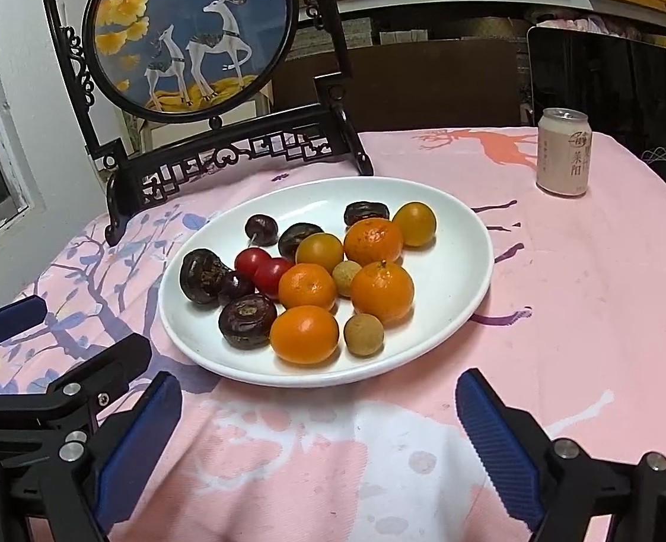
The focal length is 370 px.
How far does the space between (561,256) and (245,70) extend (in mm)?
444

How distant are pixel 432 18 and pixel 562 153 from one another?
94.7cm

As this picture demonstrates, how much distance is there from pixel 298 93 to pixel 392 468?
1.205 metres

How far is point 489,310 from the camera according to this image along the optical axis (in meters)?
0.235

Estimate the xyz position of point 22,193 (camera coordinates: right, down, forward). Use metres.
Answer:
(-1.158, -0.297, 0.972)

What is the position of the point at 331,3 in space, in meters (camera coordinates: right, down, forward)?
(0.001, -0.362, 0.397)

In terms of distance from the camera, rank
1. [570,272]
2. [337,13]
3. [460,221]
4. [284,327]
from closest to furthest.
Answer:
[284,327] → [570,272] → [460,221] → [337,13]

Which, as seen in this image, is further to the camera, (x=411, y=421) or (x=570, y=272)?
(x=570, y=272)

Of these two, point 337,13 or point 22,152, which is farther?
point 22,152

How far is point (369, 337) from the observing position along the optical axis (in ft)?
0.678

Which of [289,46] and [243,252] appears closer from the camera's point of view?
[243,252]

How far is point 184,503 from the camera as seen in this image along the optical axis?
0.514ft

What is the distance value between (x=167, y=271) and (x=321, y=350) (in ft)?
0.518

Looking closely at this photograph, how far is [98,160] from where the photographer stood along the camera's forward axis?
47.93 inches

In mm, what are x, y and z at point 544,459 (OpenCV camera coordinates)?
(45, 39, 60)

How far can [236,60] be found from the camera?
0.429m

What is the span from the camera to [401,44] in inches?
37.45

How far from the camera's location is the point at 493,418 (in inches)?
3.09

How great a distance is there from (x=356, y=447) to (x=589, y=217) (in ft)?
1.024

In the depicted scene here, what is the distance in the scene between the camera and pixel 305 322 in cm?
20.5

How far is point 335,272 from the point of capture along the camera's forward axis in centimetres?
26.0

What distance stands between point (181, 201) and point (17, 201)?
1.077 metres

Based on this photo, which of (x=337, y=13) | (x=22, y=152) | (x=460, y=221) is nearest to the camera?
(x=460, y=221)
